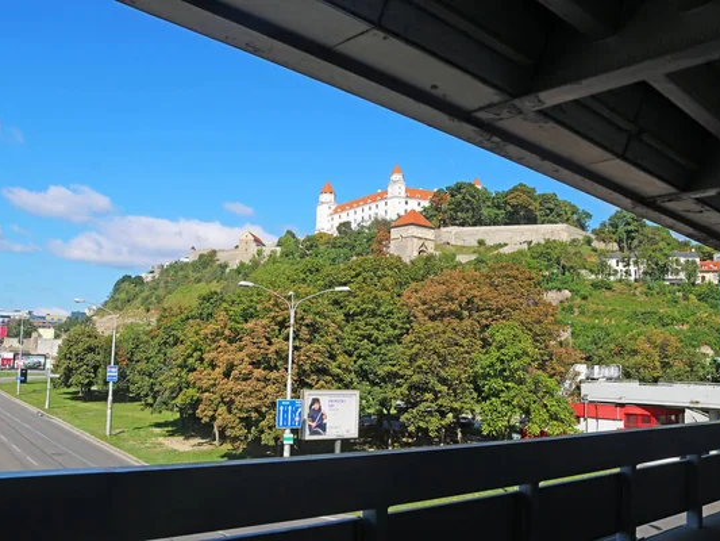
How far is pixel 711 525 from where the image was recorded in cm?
544

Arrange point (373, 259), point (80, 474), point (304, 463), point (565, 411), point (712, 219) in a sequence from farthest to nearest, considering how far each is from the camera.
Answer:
point (373, 259) > point (565, 411) > point (712, 219) > point (304, 463) > point (80, 474)

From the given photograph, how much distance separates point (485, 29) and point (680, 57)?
1222 millimetres

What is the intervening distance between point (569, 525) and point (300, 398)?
26.8 metres

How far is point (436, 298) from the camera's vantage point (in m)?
40.5

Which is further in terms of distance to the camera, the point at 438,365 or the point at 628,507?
the point at 438,365

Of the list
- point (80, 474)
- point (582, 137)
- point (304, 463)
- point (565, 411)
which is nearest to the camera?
point (80, 474)

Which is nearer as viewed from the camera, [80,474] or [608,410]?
[80,474]

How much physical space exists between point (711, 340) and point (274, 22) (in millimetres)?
79220

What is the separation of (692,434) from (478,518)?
9.00ft

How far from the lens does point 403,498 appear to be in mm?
2787

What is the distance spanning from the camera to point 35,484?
1810 mm

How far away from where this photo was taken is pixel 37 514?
5.91 ft

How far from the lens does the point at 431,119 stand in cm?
514

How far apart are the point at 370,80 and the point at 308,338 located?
28.1 meters

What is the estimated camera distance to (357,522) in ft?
8.83

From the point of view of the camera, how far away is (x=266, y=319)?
32.1 metres

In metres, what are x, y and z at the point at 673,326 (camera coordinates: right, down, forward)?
(36.82, 6.59, 75.96)

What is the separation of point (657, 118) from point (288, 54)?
4.00 meters

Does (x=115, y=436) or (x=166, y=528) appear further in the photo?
(x=115, y=436)

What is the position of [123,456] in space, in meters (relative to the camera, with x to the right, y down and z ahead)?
(-11.56, 9.08, 31.64)

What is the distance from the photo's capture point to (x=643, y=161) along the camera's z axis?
6458 mm

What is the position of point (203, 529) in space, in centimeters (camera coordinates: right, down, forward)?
(-53, 87, 217)
